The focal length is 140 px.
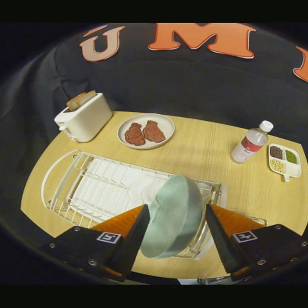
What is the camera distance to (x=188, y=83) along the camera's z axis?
16.86 inches

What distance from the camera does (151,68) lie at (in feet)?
1.395

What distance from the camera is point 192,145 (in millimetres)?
432

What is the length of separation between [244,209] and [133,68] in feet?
2.168

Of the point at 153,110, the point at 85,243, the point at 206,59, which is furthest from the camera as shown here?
the point at 153,110

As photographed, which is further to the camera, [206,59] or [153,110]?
[153,110]

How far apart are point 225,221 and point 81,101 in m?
0.531

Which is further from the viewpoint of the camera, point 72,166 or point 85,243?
point 72,166

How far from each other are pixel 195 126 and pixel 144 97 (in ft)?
0.840

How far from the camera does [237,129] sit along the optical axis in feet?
1.482

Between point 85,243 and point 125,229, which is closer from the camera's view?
point 85,243

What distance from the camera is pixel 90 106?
0.433 meters

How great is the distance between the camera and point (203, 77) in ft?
1.269

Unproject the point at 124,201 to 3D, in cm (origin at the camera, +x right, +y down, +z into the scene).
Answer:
(-8.1, 14.1, 34.7)

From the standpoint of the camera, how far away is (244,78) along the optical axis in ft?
1.050

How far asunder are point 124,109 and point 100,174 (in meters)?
0.387

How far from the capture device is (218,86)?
39.6cm

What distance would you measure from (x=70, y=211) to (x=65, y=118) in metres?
0.338

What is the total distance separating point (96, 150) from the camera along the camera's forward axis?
1.548ft

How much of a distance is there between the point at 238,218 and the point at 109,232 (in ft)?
0.358

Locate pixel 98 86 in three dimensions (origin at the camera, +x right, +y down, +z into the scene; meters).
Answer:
(-0.274, -0.366, 0.562)

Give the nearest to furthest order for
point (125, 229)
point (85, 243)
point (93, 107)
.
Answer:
1. point (85, 243)
2. point (125, 229)
3. point (93, 107)

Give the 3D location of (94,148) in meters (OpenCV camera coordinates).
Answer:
(-0.219, -0.026, 0.481)
